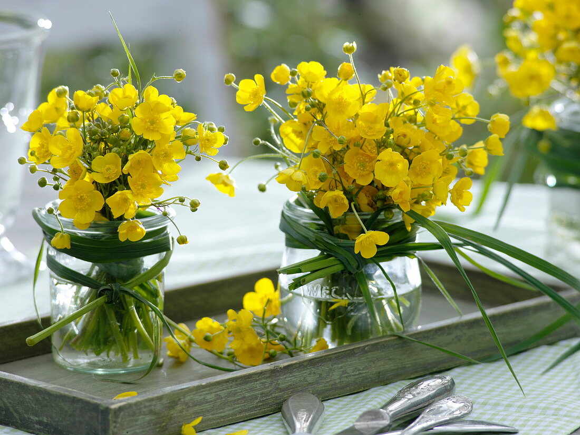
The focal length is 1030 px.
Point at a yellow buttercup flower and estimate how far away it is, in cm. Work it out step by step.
Position in the image: (530, 77)
Edges: (509, 85), (555, 68)
Apparent size = √((555 - 509)² + (85 - 68)²) = 49 px
Physical size ≈ 3.4 cm
Distance = focal length · physical size / apparent size = 1030 · 3.4 / 49 = 71.5 cm
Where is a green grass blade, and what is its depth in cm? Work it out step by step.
Position in the image: (462, 271)
Edges: (411, 210), (522, 393)
Apparent size = √((522 - 411)² + (393 - 210)²) = 214 px
Physical size ≈ 11.0 cm
Distance = focal length · physical size / apparent size = 1030 · 11.0 / 214 = 52.9 cm
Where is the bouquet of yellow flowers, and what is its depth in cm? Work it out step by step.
Position in the image: (112, 212)
Edges: (98, 369), (121, 38)
Apparent size = √((121 - 98)² + (369 - 38)²) = 332 px
Physical size ≈ 16.9 cm
Distance = focal length · physical size / apparent size = 1030 · 16.9 / 332 = 52.4 cm
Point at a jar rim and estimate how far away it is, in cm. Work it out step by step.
Position in the image: (104, 225)
Edges: (38, 215), (169, 221)
Apparent size = √((169 - 38)² + (221 - 215)²) = 131 px
Physical size ≈ 6.8 cm
Distance = focal length · physical size / apparent size = 1030 · 6.8 / 131 = 53.5 cm
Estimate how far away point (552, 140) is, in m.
0.738
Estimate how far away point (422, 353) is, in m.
0.562
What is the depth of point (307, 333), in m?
0.560
